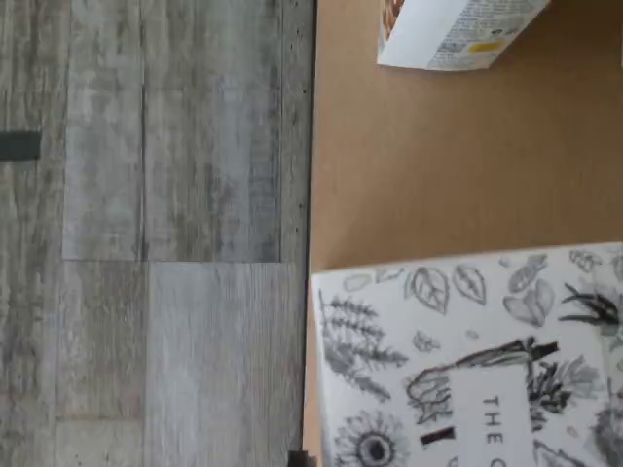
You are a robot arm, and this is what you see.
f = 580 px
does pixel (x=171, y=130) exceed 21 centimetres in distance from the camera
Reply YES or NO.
YES

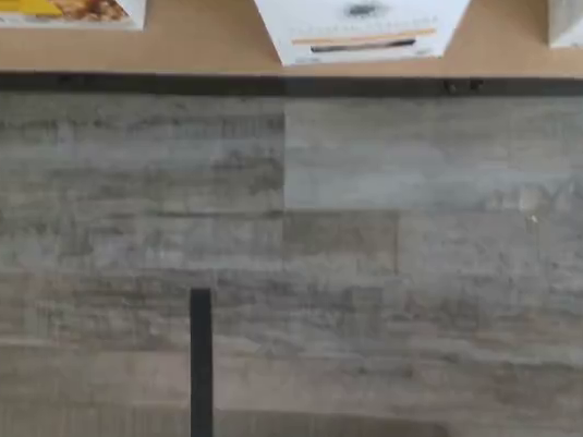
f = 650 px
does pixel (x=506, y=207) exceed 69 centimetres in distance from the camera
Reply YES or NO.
NO

